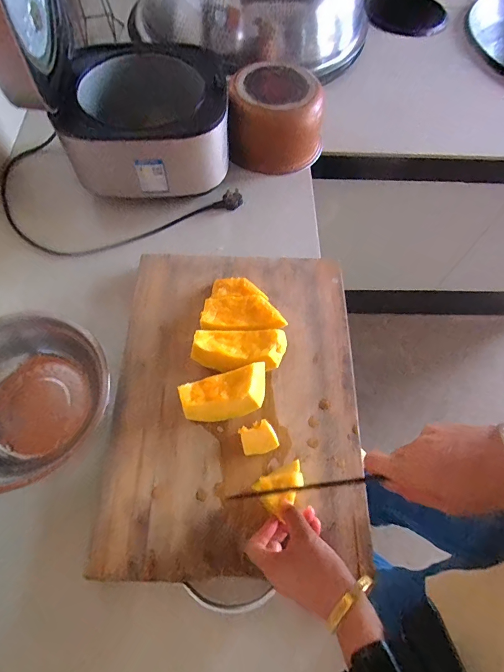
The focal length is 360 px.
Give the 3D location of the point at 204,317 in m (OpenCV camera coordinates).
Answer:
(-0.067, -0.026, 0.516)

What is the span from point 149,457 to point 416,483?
0.316m

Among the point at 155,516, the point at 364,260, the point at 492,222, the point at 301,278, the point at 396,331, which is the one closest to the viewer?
the point at 155,516

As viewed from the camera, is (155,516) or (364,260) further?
(364,260)

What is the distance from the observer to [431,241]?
106.3cm

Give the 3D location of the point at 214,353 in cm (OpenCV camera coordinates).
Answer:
(-5.0, 2.4, 48.0)

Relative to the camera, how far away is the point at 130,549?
411 mm

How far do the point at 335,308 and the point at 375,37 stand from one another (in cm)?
98.2

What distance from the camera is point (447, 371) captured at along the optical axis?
143.3cm

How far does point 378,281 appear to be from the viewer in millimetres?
1264

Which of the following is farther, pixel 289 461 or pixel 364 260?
pixel 364 260

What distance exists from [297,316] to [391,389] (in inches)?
38.89

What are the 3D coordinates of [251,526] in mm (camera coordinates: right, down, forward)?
(-1, 225, 428)

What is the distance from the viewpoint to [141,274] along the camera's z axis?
22.55 inches

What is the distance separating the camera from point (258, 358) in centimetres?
48.8

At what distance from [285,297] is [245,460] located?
24.5 cm

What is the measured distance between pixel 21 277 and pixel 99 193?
196 mm

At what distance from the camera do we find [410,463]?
1.012 feet

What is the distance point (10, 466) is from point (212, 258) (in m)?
0.391

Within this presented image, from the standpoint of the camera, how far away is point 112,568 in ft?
1.325

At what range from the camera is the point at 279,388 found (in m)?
0.499

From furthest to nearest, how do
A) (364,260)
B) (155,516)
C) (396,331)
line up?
1. (396,331)
2. (364,260)
3. (155,516)

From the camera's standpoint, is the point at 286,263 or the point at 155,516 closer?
the point at 155,516
